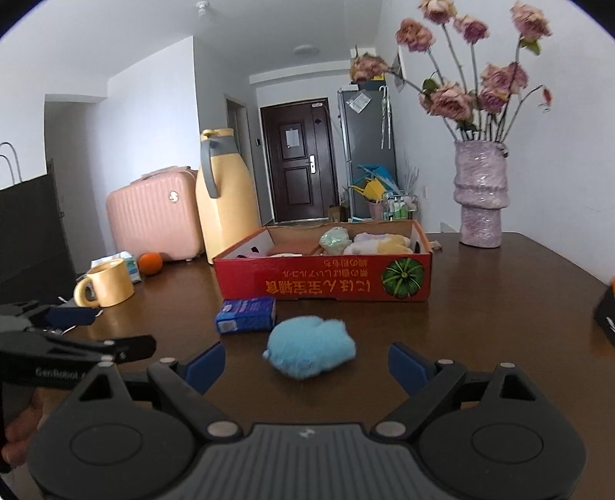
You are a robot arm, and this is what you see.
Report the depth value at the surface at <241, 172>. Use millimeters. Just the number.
598
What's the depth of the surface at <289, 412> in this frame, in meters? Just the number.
0.228
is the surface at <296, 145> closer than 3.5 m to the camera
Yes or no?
no
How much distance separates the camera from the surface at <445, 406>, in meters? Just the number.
0.077
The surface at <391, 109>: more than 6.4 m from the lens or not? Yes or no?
no
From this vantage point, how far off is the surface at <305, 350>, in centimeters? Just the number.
26.3
